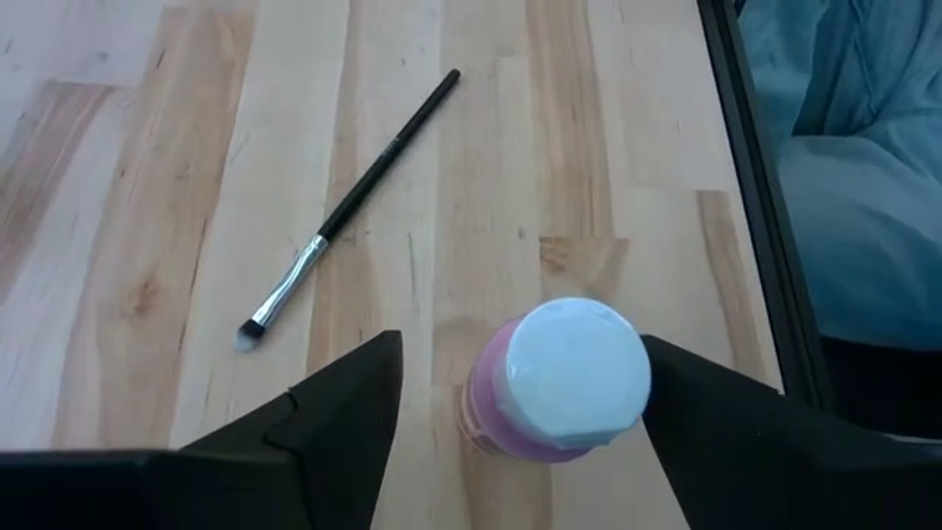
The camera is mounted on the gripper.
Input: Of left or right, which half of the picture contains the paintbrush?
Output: left
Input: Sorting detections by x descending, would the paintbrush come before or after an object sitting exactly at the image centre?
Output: after
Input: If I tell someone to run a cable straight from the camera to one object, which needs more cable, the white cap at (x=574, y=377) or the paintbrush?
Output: the paintbrush
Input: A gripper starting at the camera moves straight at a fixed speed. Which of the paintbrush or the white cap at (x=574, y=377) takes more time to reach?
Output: the paintbrush
